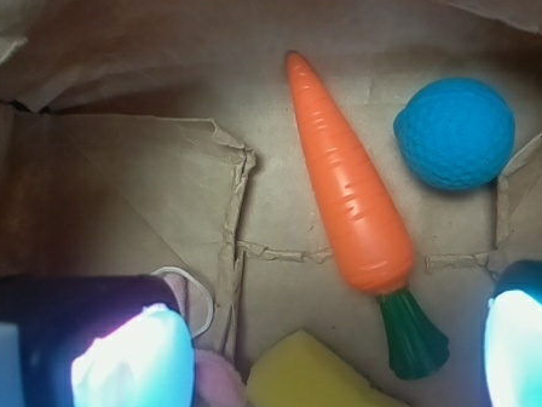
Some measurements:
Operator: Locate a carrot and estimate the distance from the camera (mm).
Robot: column 352, row 177, 145 mm
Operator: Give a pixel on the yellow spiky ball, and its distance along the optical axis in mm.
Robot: I can't answer that: there isn't a yellow spiky ball in the photo.
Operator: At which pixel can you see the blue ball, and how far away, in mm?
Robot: column 456, row 131, 134 mm
